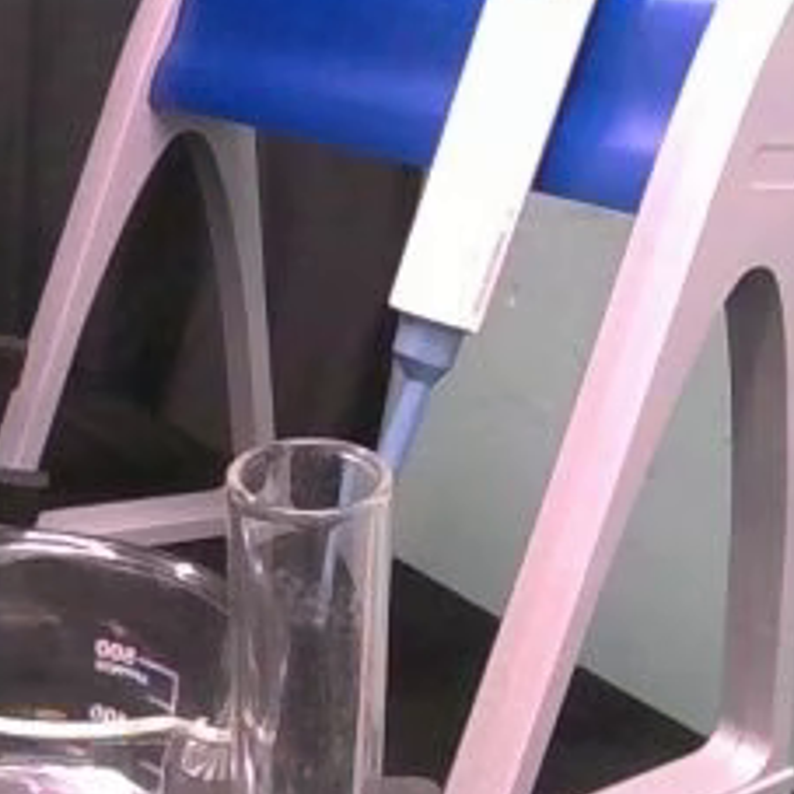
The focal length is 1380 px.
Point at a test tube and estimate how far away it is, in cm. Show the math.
Position in the image: (281, 718)
Opposite edges: (239, 773), (379, 773)
Span in the image = 379 − 239 = 140 px
Actual span ≈ 1.4 cm
Distance = focal length × actual span / span in the image = 1380 × 1.4 / 140 = 13.8 cm
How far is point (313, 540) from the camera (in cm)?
13.0
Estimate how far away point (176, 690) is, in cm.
32.9
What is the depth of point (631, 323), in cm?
37.0
